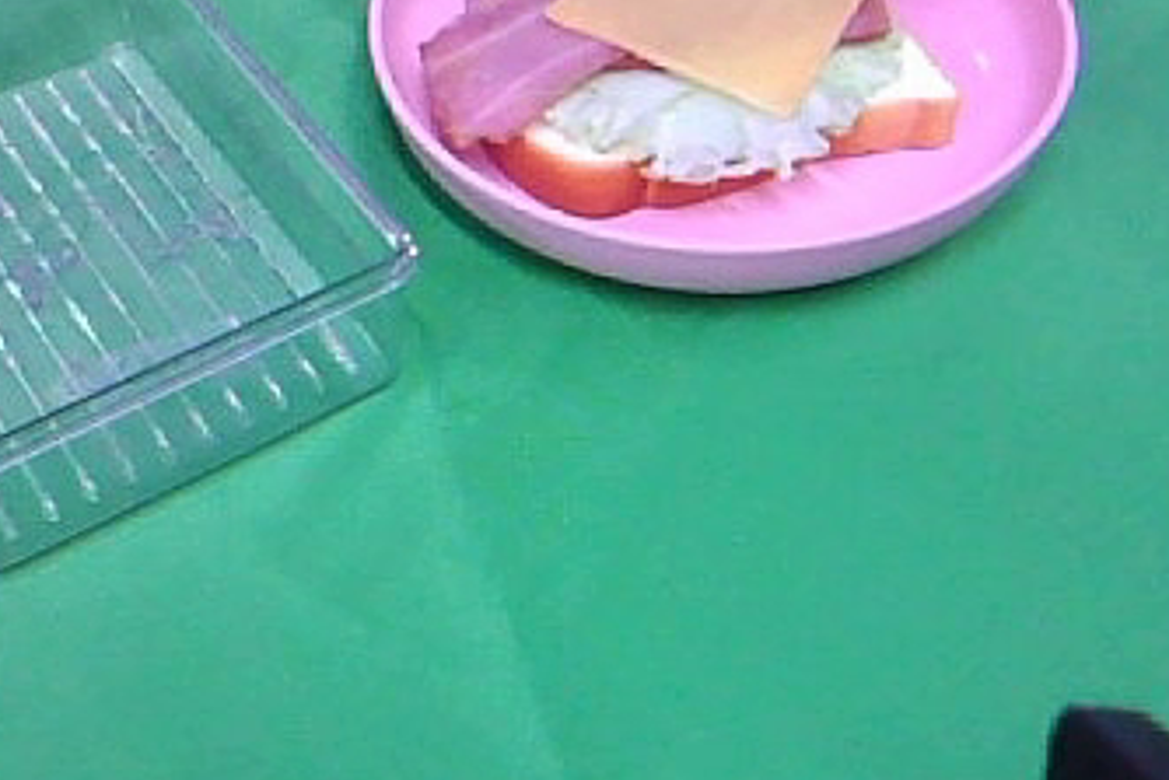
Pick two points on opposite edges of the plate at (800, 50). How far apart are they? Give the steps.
Physical size: about 20.7 cm
Edges: (372, 50), (1076, 50)
Size in the image = 1076 - 372 = 704 px
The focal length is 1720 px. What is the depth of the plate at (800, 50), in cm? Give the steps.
Distance = focal length * physical size / size in the image = 1720 * 20.7 / 704 = 50.6 cm
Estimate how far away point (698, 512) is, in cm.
43.7
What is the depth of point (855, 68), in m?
0.509
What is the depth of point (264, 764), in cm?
39.3
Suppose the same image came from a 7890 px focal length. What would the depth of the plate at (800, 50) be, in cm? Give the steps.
Distance = focal length * physical size / size in the image = 7890 * 20.7 / 704 = 232.0 cm
